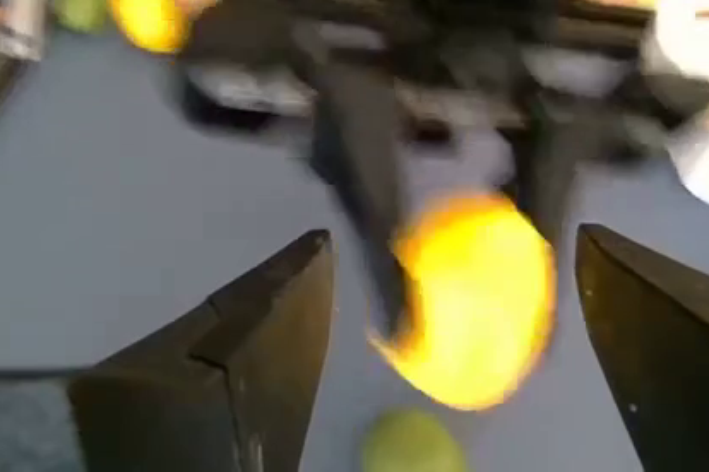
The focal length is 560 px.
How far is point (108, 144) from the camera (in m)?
0.431
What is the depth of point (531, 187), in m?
0.174
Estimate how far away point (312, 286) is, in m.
0.089
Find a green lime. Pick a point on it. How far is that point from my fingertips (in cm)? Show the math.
Where the fingertips would meet: pixel (446, 261), depth: about 10.9 cm
Green lime: pixel (411, 445), depth: about 28.1 cm
Ahead = object depth - fingertip depth = 28.1 - 10.9 = 17.2 cm
Right of the fingertips: about -0.1 cm
Down from the fingertips: about 12.3 cm
Straight-line distance = sqrt(ahead^2 + right^2 + down^2) = sqrt(17.2^2 + (-0.1)^2 + 12.3^2) = 21.1 cm
